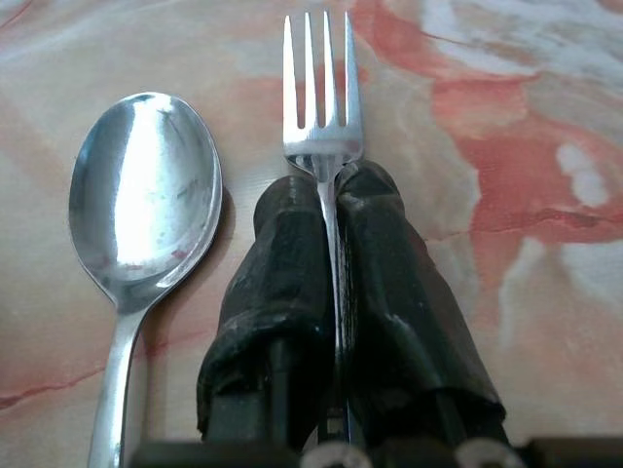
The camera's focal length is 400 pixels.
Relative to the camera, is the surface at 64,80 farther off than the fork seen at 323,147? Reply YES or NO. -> YES
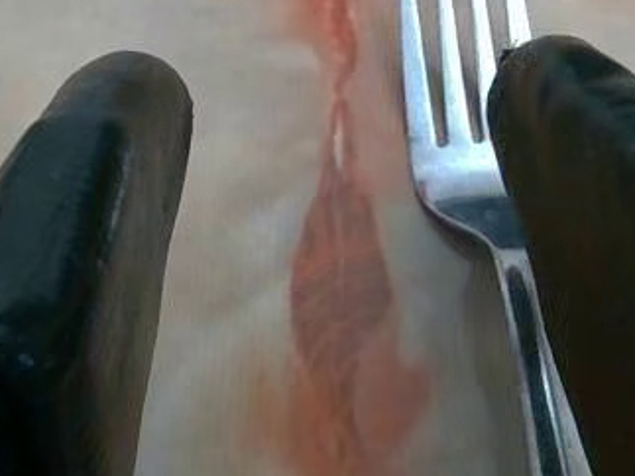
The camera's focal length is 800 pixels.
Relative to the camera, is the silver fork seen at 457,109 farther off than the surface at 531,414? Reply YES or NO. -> YES
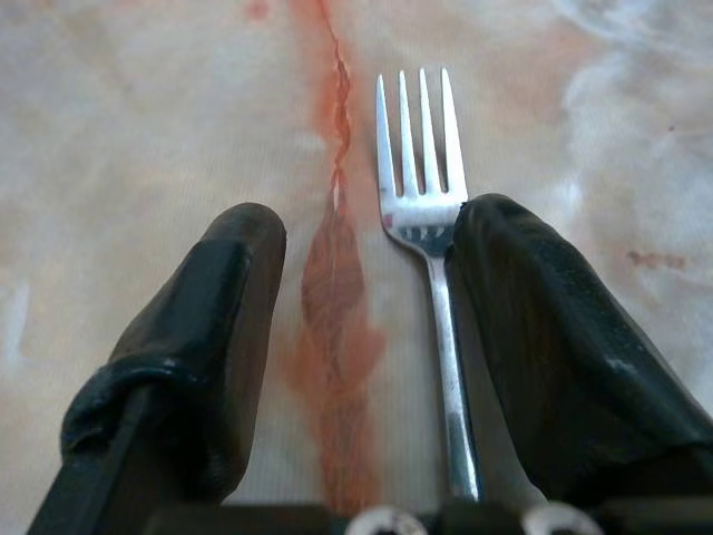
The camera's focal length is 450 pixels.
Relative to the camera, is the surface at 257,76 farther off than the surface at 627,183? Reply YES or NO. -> YES
